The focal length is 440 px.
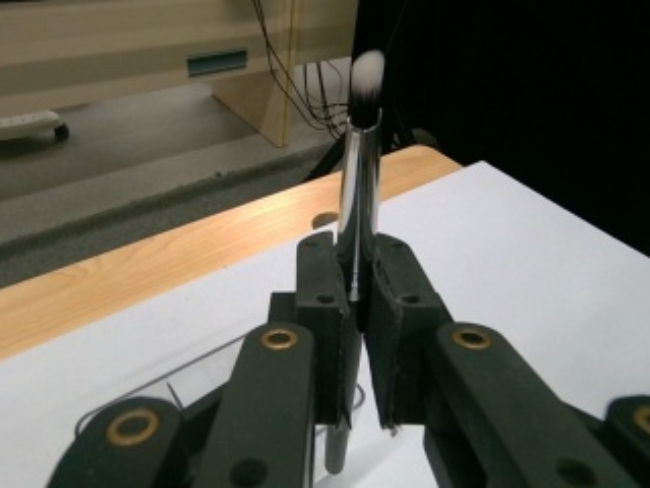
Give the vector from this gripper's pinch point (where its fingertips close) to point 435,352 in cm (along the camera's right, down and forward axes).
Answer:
(1.3, 1.0, -4.2)

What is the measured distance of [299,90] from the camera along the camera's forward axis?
182.6 centimetres

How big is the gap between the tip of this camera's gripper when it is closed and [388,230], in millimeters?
369

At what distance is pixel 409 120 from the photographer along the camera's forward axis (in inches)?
62.61

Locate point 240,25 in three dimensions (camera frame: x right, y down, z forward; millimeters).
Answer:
(-272, -703, 1402)

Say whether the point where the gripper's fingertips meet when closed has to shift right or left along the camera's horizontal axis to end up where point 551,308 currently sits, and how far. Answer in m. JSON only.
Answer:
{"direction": "right", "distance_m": 0.207}

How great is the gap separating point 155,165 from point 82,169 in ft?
0.823

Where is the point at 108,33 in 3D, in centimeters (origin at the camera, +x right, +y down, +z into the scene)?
(-58.6, -56.9, 116.0)

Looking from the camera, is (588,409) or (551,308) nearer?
(588,409)

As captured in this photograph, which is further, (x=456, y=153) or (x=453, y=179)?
(x=456, y=153)

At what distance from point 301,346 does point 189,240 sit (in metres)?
0.411

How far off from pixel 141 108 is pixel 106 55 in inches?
29.37

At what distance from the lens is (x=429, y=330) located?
3.07 inches

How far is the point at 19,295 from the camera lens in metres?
0.377

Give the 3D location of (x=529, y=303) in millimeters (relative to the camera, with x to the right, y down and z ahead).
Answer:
(191, 56, 420)

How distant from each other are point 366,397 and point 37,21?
47.99 inches

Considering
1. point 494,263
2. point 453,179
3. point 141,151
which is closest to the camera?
point 494,263

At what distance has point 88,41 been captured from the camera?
44.99 inches

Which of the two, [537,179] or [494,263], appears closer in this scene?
[494,263]

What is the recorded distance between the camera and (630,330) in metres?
0.411

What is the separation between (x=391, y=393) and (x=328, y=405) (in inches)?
0.47

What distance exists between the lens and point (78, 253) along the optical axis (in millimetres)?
1249

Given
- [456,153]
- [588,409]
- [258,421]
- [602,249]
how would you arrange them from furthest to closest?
[456,153]
[602,249]
[588,409]
[258,421]

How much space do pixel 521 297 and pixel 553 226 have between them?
0.472ft

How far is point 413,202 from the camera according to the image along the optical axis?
20.52 inches

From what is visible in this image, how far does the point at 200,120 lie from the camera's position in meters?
1.889

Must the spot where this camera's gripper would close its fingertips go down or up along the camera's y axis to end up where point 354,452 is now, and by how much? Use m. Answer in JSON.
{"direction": "down", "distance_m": 0.132}
